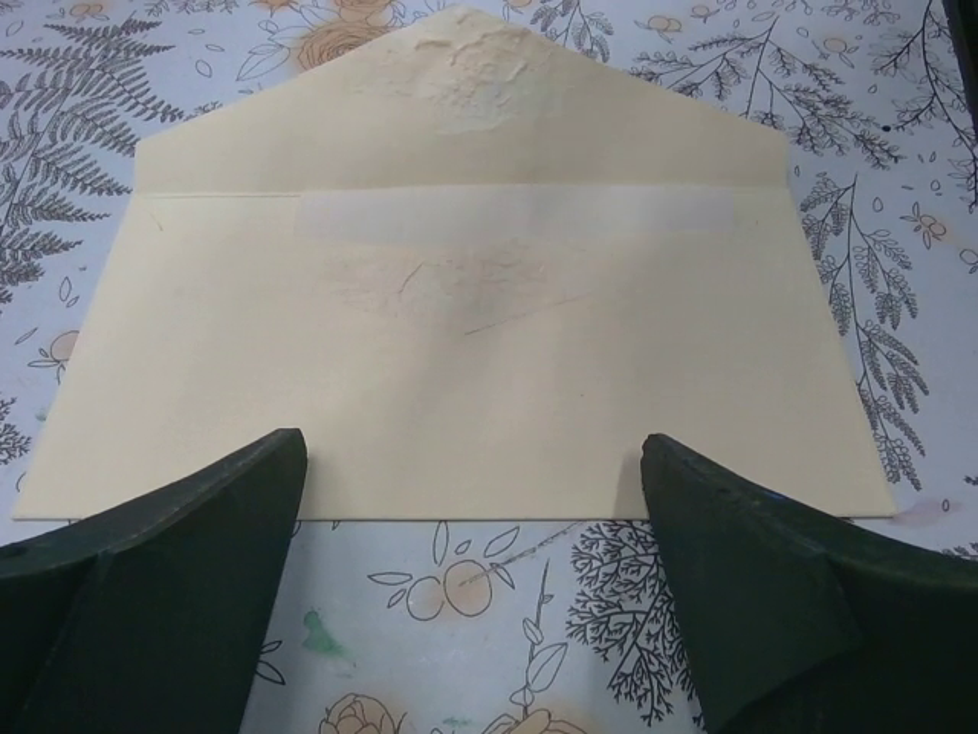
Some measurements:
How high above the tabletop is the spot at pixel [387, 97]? approximately 1.8 cm
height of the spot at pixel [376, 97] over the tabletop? approximately 1.8 cm
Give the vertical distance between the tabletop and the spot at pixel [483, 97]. approximately 1.8 cm
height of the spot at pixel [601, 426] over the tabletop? approximately 0.0 cm
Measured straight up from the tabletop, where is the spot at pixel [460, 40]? approximately 2.5 cm
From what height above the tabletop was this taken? approximately 14.6 cm
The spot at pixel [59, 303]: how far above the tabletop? approximately 0.0 cm
